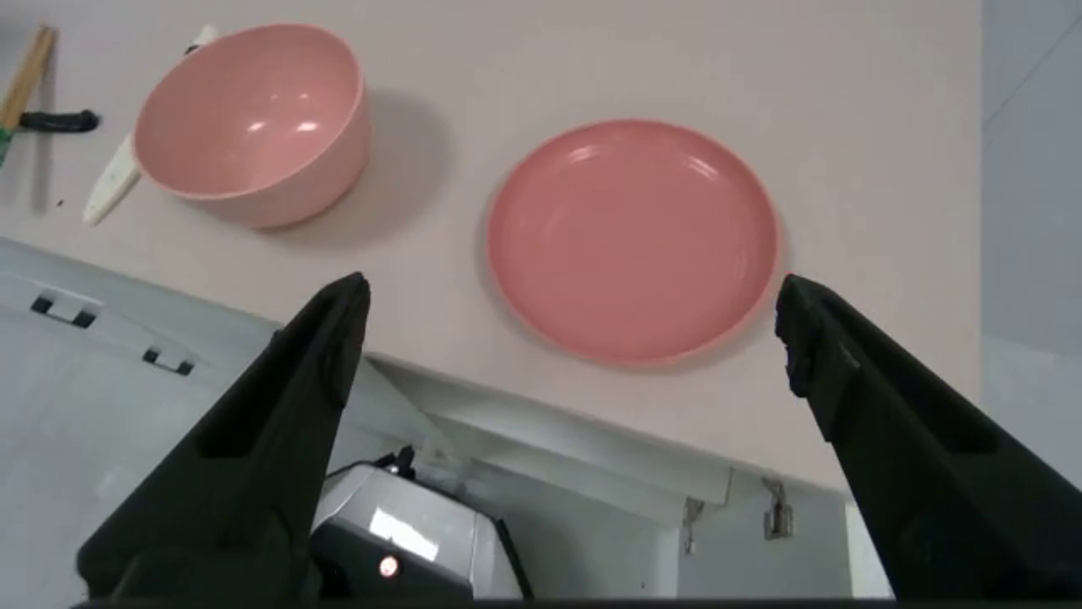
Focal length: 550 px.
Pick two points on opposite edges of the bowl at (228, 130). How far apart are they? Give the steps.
Real size ≈ 14.7 cm
Edge pixels: (132, 142), (367, 114)
Size in pixels = √((367 - 132)² + (142 - 114)²) = 237 px
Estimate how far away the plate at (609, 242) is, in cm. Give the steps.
Real size ≈ 16.8 cm
Edge pixels: (487, 242), (778, 242)
Size in pixels = 778 - 487 = 291 px
Depth = focal length · real size / size in pixels = 550 · 16.8 / 291 = 31.8 cm
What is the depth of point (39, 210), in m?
0.42
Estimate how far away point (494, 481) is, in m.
1.03
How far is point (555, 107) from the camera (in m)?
0.40
